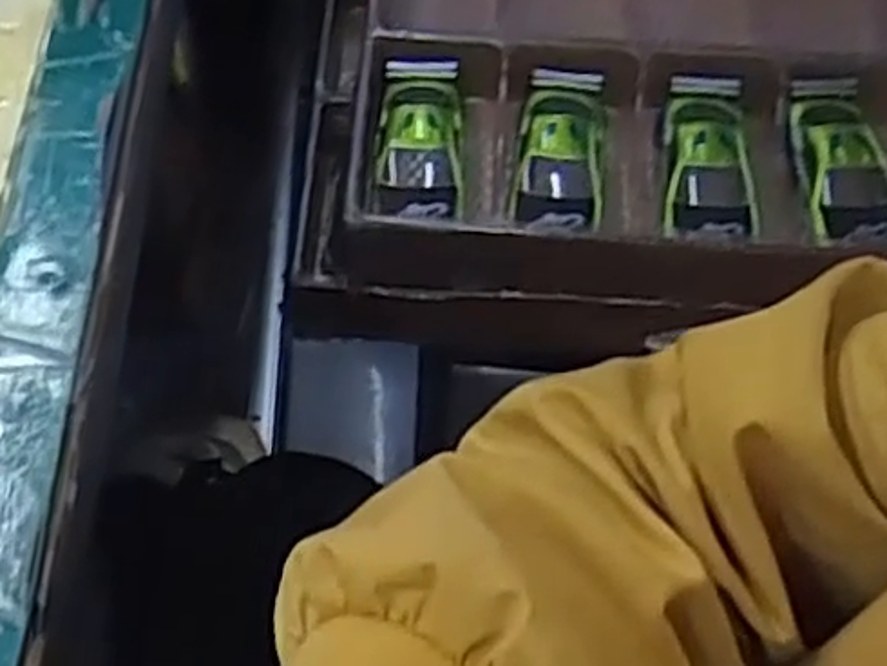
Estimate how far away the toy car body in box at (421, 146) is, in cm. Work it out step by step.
Endpoints: (417, 71), (416, 219)
Actual size ≈ 8.5 cm
Apparent size = √((417 − 416)² + (219 − 71)²) = 148 px
Focal length ≈ 1190 px
Distance from the camera = focal length × actual size ÷ apparent size = 1190 × 8.5 ÷ 148 = 68.3 cm
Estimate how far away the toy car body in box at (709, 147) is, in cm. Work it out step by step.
Endpoints: (708, 75), (710, 239)
Actual size ≈ 9.2 cm
Apparent size = √((710 − 708)² + (239 − 75)²) = 164 px
Distance from the camera = focal length × actual size ÷ apparent size = 1190 × 9.2 ÷ 164 = 66.8 cm
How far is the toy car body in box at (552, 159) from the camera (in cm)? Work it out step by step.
Endpoints: (568, 69), (554, 229)
Actual size ≈ 9.0 cm
Apparent size = √((568 − 554)² + (229 − 69)²) = 161 px
Distance from the camera = focal length × actual size ÷ apparent size = 1190 × 9.0 ÷ 161 = 66.5 cm
